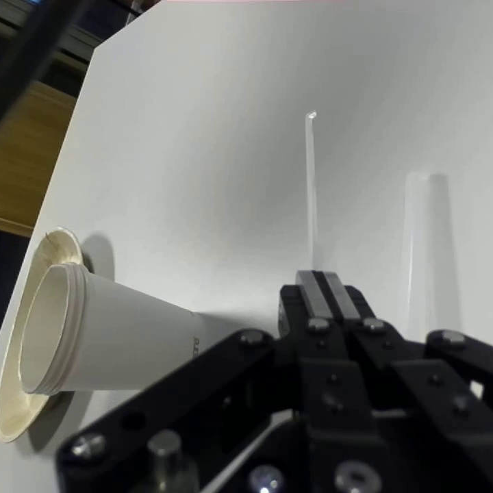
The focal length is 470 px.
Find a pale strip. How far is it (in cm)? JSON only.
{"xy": [421, 253], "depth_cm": 20.2}
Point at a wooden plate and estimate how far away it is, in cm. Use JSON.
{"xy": [12, 403], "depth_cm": 56.8}
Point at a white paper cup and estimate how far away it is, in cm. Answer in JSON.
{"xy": [131, 335], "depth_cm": 27.2}
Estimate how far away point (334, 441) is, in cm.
7.7
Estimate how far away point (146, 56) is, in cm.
58.5
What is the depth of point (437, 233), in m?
0.198
